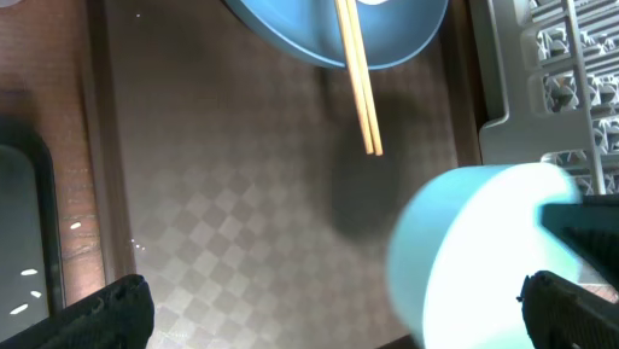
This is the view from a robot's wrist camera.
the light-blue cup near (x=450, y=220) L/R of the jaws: right
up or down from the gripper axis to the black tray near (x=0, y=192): down
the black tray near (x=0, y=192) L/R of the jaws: left
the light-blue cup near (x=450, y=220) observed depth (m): 0.175
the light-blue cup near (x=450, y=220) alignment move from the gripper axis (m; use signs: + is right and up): [0.052, -0.031]
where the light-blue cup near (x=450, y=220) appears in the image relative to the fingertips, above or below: above
